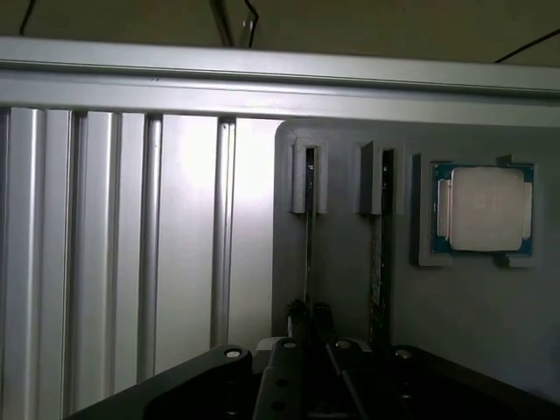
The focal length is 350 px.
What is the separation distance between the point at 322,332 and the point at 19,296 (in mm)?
167

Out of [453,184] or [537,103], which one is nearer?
[453,184]

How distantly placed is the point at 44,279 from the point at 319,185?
15.6cm

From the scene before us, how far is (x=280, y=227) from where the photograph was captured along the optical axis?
184 mm

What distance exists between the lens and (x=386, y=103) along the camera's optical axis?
0.188m

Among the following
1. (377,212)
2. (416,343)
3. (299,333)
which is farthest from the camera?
(416,343)

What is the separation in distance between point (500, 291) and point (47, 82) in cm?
26.9

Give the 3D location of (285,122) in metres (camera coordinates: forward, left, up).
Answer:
(0.185, -0.003, 0.049)

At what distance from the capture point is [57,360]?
0.185 m

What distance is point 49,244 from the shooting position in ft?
0.605

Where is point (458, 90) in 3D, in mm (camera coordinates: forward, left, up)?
(191, -101, 69)

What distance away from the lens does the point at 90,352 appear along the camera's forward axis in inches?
7.33

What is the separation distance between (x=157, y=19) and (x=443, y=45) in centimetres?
88.2

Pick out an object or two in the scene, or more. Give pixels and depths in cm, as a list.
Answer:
- ram (307, 254): 17.9 cm
- ribbed aluminium table (113, 263): 18.7 cm
- grey holder (340, 289): 18.2 cm
- square silver processor chip (485, 210): 17.0 cm

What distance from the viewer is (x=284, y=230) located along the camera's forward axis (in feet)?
0.602

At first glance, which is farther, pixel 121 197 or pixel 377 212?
pixel 121 197

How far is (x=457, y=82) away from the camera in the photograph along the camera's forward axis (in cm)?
18.9

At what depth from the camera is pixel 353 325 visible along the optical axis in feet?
0.598
